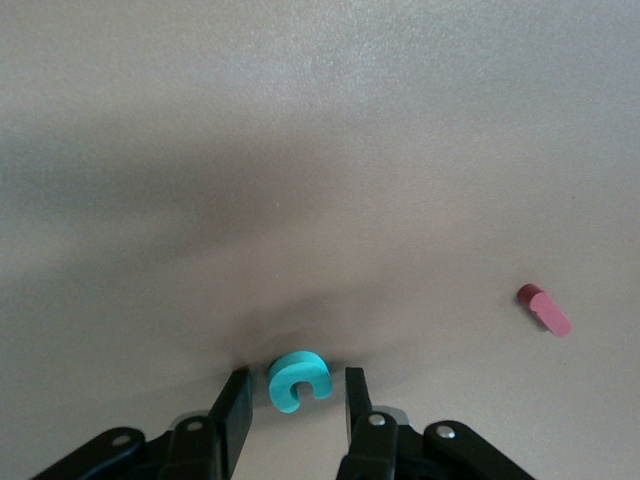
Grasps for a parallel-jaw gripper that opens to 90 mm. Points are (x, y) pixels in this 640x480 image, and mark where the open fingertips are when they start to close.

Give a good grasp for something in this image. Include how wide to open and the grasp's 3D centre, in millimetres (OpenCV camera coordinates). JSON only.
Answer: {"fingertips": [[240, 387], [353, 365]], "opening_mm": 47, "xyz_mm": [-10, 53, 157]}

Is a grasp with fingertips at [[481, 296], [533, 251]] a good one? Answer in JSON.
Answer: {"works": false, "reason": "misses"}

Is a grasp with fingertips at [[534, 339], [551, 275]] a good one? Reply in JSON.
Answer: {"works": false, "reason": "slips"}

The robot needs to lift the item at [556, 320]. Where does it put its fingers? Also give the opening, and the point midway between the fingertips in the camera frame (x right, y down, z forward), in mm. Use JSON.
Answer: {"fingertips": [[515, 333], [570, 283]], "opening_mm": 31, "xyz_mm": [95, 28, 166]}

